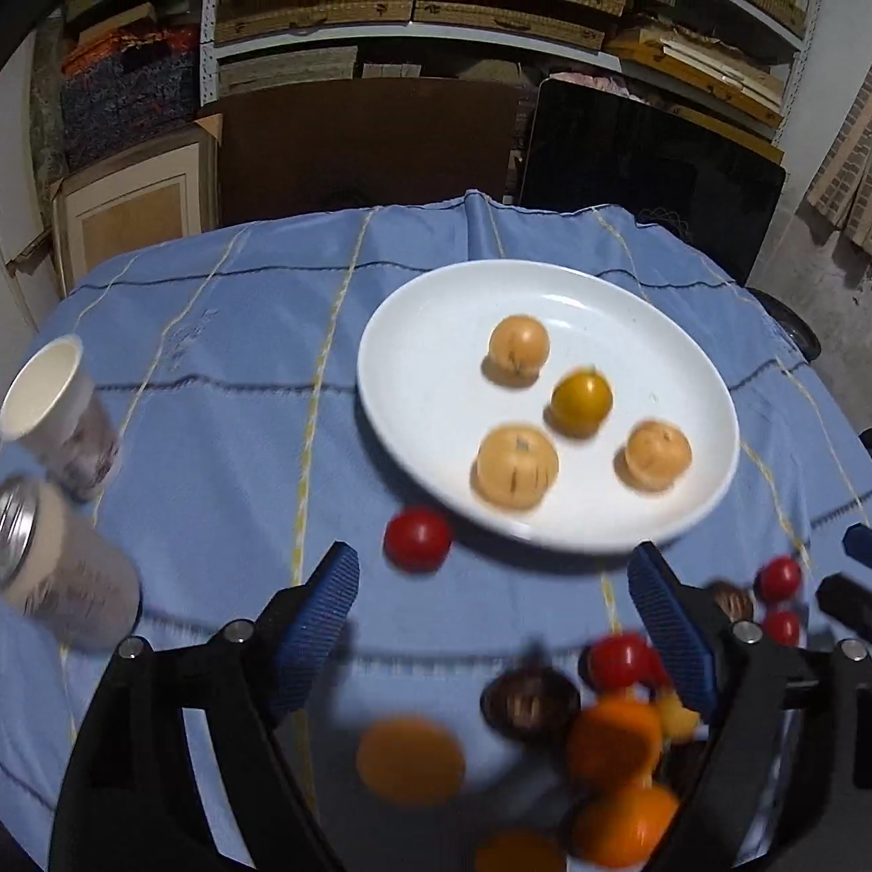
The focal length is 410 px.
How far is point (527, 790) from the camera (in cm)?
13.6
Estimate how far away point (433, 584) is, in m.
0.192
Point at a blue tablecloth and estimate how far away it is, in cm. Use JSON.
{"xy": [231, 376], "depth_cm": 24.9}
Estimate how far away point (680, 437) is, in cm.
22.5
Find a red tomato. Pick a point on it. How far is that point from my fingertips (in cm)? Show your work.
Where the fingertips would meet: at (491, 550), depth ~ 13.1 cm
Red tomato: at (418, 538), depth ~ 18.1 cm
Forward = object depth - fingertip depth = 18.1 - 13.1 = 5.0 cm
Right of the fingertips ~ -3.3 cm
Down from the fingertips ~ 0.9 cm
Distance = sqrt(forward**2 + right**2 + down**2) = sqrt(5.0**2 + (-3.3)**2 + 0.9**2) = 6.1 cm
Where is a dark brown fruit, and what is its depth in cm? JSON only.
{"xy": [530, 705], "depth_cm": 14.3}
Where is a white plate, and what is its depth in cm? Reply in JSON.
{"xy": [432, 416], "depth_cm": 24.8}
